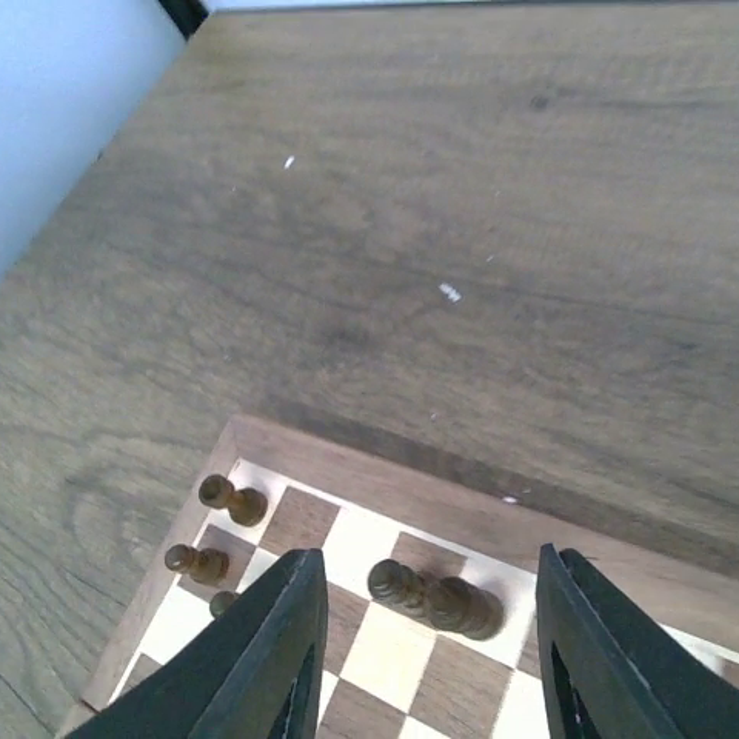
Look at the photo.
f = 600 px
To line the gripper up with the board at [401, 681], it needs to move 1.0 cm left.
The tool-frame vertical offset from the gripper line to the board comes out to 12.7 cm down.
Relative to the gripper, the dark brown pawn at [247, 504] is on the left.
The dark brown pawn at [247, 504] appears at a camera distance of 26.7 cm.
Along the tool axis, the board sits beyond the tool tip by 8.0 cm.
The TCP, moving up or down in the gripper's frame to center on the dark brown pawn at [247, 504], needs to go 9.6 cm down.
